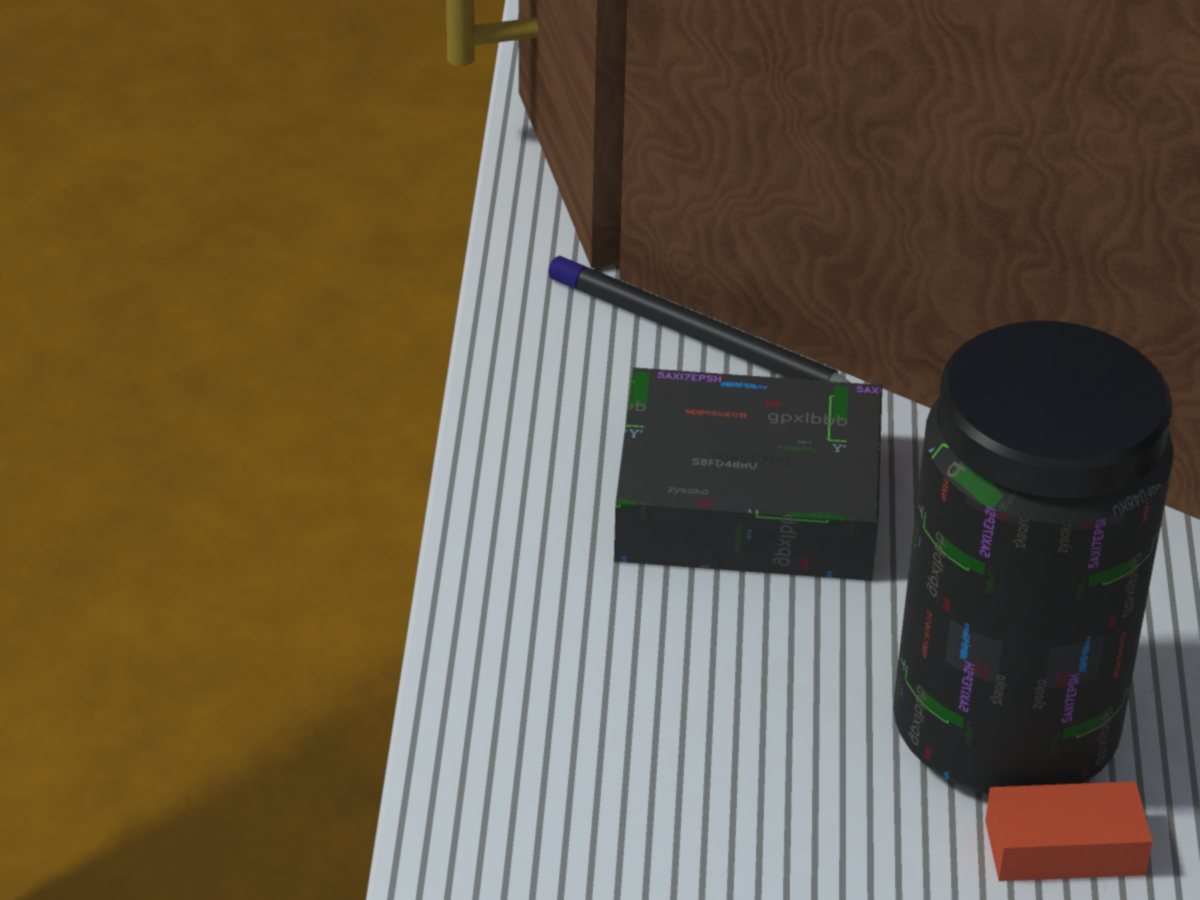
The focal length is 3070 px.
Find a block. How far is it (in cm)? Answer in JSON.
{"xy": [1068, 831], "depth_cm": 93.5}
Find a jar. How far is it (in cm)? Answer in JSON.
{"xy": [1032, 555], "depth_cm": 89.1}
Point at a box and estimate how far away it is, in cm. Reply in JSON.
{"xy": [750, 474], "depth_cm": 103.7}
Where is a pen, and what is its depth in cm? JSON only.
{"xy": [689, 322], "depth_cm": 113.1}
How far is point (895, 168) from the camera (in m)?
1.055
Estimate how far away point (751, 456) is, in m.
1.044
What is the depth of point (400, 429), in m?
2.229
